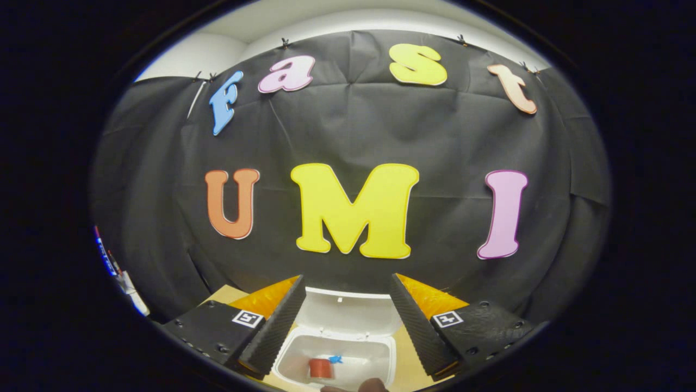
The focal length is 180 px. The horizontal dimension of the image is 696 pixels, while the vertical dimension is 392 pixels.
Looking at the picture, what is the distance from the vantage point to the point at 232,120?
51.0 cm

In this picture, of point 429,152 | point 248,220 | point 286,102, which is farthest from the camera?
point 248,220

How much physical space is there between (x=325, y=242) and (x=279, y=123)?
0.449 m

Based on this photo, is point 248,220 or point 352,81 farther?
point 248,220

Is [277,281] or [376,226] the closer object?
[376,226]

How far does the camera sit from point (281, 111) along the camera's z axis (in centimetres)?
47.1

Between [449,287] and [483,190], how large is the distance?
359mm

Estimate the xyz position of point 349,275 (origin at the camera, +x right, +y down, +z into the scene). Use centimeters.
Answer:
(0.1, 25.2, 49.6)

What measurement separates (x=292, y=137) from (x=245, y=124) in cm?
24.3

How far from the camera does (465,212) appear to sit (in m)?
0.404

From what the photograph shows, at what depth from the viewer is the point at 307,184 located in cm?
47.7

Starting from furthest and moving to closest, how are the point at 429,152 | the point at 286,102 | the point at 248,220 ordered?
the point at 248,220, the point at 286,102, the point at 429,152

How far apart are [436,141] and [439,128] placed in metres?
0.049

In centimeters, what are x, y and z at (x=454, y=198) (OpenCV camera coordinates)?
(28.3, -1.1, 41.0)

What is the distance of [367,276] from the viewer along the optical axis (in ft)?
1.597

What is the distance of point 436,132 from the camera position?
40.2cm

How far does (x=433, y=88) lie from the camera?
37.3 centimetres

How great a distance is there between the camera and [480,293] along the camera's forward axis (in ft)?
1.399

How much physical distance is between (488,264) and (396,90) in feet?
2.224

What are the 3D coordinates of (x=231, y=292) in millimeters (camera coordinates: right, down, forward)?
(-576, 494, 591)

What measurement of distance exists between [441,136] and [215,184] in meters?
0.822

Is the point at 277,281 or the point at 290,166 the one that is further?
the point at 277,281

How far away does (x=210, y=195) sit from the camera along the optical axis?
559 mm
